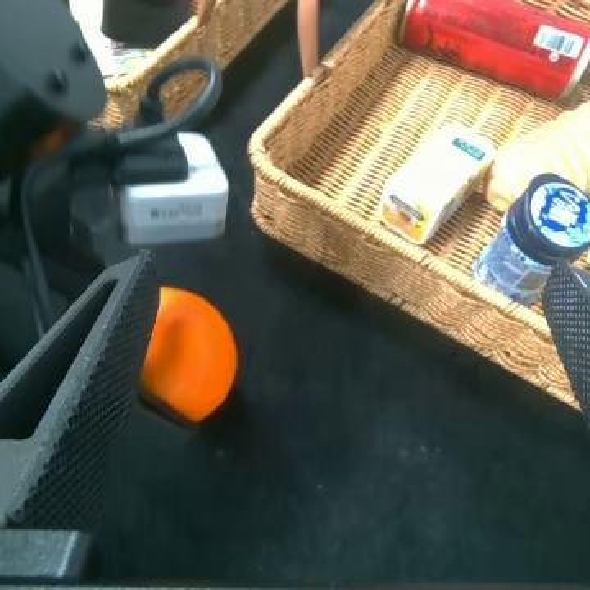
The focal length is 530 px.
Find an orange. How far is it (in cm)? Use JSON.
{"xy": [187, 351], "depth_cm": 26.5}
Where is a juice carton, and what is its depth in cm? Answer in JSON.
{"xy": [438, 181], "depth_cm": 35.7}
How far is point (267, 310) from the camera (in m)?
0.360
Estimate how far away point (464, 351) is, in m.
0.356
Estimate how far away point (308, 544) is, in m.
0.298
